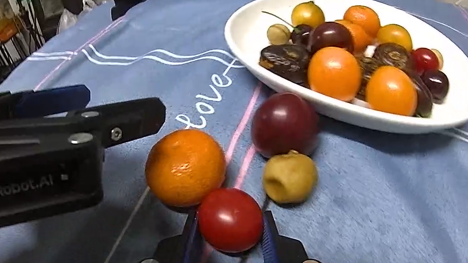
Operator: If something is placed just left of the plum at [285, 124] in the picture, is it on the side of the plum at [285, 124] that faces the orange at [185, 167]?
Robot: yes
Operator: When pixel columns are numbered from the left, which object has the smaller column index, the orange at [185, 167] or the plum at [285, 124]?
Robot: the orange
